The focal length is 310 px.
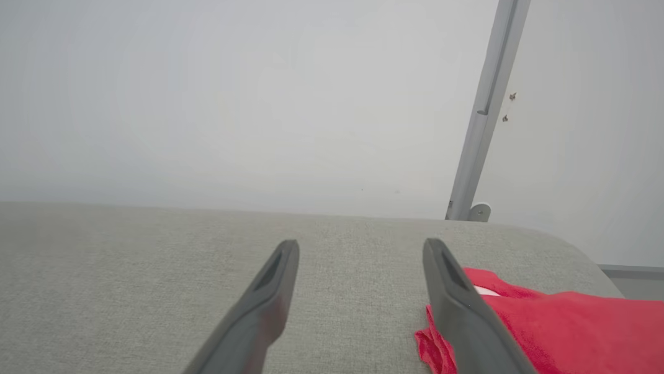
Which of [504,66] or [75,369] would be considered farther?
[504,66]

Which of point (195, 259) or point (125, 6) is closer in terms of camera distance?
point (195, 259)

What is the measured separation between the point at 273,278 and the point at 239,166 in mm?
520

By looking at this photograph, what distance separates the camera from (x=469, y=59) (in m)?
0.466

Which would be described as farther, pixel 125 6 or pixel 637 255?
pixel 637 255

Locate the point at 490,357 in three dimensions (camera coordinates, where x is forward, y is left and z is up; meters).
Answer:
(0.060, -0.033, -0.036)

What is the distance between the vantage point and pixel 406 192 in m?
0.588

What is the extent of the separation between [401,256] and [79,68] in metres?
0.576

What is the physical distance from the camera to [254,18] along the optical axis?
1.493ft

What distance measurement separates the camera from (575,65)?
0.520m

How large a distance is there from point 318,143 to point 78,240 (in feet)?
1.173

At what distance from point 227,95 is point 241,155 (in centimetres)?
10.8

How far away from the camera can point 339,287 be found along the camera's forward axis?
0.302 metres

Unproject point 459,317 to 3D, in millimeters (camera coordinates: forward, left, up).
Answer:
(71, -31, -32)

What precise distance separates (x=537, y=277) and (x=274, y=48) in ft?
1.552

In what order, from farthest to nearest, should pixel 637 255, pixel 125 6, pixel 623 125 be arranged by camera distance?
pixel 637 255
pixel 623 125
pixel 125 6

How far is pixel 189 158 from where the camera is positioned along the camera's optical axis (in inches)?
22.73

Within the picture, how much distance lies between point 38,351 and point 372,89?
0.490 m

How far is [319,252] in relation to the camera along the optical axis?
1.144ft

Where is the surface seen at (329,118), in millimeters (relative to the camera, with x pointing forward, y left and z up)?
(526, 4, 116)

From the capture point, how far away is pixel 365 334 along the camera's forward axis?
0.838 feet

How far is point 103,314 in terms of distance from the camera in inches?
10.81

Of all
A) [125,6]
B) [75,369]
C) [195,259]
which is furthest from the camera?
[125,6]
